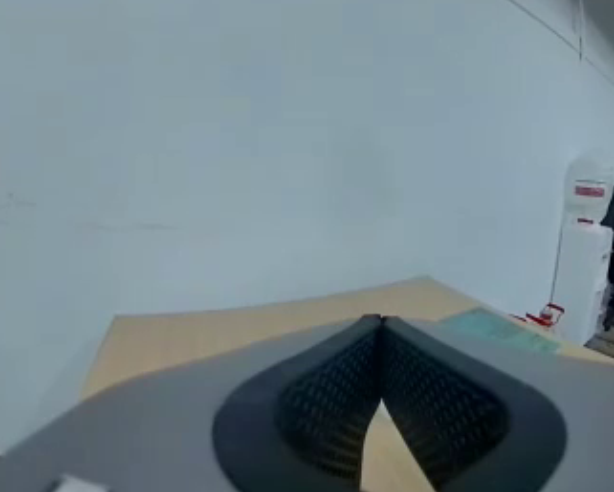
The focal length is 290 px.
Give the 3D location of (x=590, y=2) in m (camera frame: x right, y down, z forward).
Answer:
(2.293, -1.966, 1.103)

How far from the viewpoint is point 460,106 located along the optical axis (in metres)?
0.930

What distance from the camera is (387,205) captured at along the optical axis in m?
0.934

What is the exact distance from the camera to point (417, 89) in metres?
0.856

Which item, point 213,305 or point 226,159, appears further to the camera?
point 213,305

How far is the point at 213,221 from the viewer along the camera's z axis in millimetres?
782

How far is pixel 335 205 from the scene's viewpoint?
87.5 cm

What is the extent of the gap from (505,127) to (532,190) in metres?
0.426

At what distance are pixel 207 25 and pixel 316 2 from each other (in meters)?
0.334

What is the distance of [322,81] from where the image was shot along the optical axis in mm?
762

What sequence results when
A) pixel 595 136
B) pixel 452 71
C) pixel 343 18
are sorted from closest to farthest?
pixel 343 18 < pixel 452 71 < pixel 595 136

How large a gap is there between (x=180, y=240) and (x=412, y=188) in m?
0.745

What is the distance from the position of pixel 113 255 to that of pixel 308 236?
532 mm

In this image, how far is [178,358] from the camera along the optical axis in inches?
23.28

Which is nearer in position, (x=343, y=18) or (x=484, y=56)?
(x=343, y=18)

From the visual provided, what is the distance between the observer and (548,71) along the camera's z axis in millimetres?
1071

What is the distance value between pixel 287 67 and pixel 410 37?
478mm

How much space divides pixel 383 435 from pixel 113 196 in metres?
0.767

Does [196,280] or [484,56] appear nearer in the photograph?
[196,280]

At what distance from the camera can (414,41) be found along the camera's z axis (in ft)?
2.631

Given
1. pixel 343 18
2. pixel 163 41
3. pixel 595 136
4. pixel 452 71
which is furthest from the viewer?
pixel 595 136

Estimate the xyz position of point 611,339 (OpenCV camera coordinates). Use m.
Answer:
(2.106, 0.833, 1.393)

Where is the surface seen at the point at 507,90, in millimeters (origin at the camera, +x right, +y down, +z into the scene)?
(920, -705, 997)
